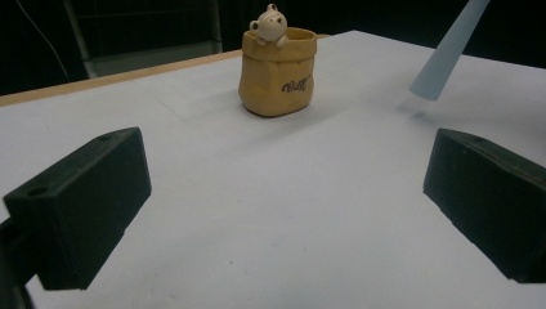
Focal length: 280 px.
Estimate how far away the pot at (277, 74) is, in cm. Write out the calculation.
Real span ≈ 7.3 cm
Edge pixels: (242, 58), (312, 64)
Span in pixels = √((312 − 242)² + (64 − 58)²) = 70 px
Distance from the camera = focal length × real span / span in pixels = 280 × 7.3 / 70 = 29.2 cm
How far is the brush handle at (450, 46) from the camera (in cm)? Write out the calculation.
Real span ≈ 2.2 cm
Edge pixels: (442, 41), (461, 53)
Span in pixels = √((461 − 442)² + (53 − 41)²) = 22 px
Distance from the camera = focal length × real span / span in pixels = 280 × 2.2 / 22 = 28.0 cm
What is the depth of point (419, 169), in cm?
23.2
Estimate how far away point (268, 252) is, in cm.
16.2
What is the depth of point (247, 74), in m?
0.288
